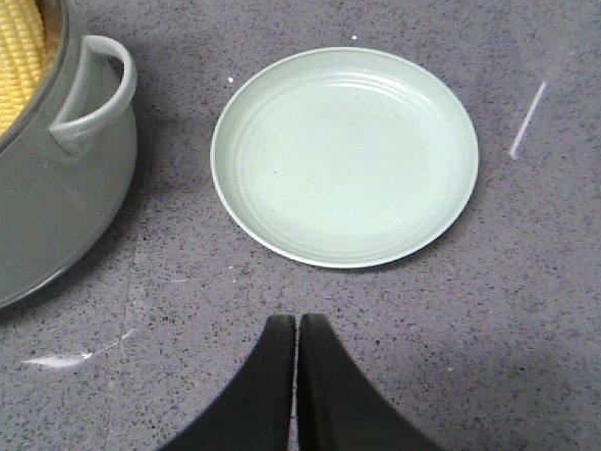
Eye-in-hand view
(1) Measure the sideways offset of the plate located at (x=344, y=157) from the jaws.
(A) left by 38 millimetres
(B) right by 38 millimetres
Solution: (B) right by 38 millimetres
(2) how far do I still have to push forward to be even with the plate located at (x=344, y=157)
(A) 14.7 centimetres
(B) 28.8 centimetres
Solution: (B) 28.8 centimetres
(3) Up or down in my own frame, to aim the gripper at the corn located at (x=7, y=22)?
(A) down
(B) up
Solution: (B) up
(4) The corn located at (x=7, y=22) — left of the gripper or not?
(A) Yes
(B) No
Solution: (A) Yes
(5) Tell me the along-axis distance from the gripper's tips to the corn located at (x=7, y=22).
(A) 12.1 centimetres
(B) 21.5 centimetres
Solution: (B) 21.5 centimetres
